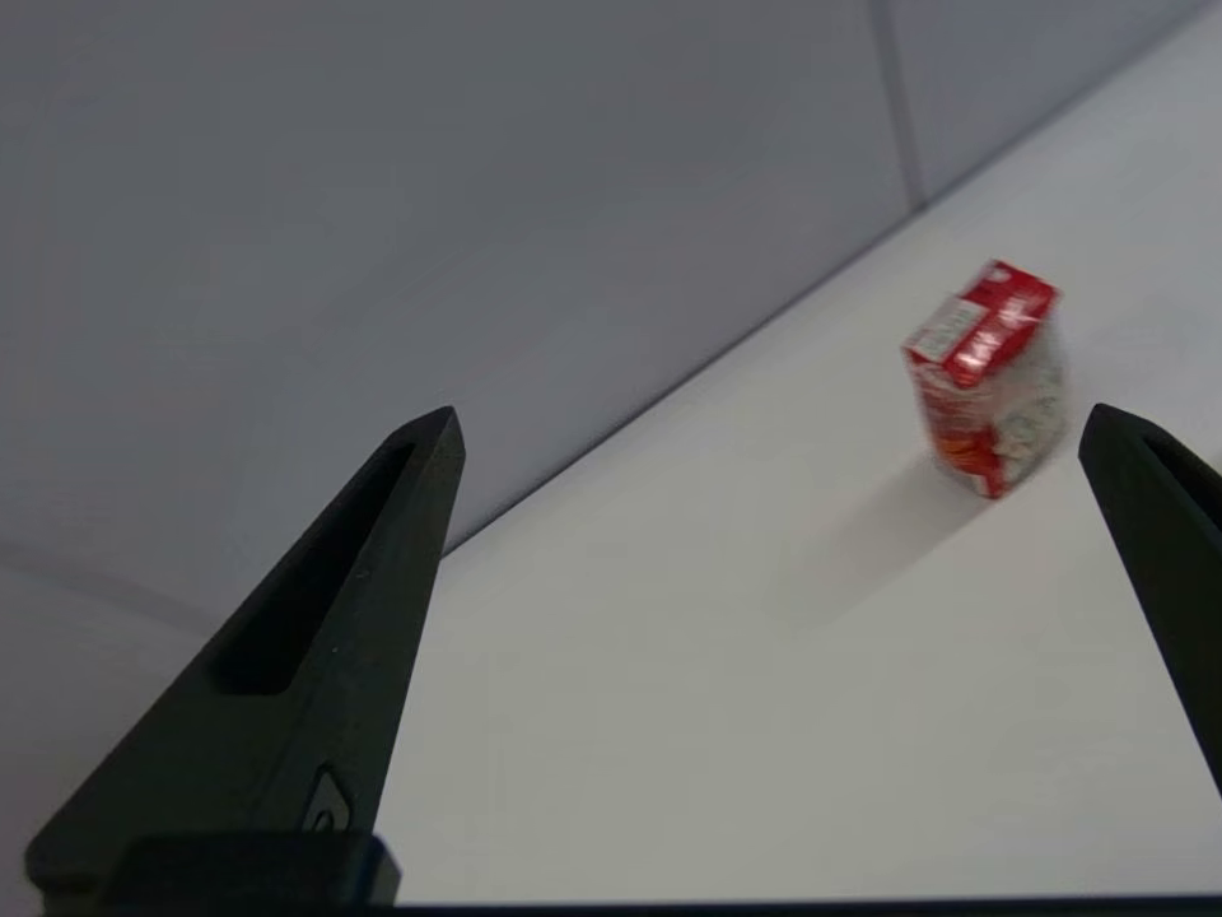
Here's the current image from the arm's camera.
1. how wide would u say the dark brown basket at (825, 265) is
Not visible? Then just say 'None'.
None
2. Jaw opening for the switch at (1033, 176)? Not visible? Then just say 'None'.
None
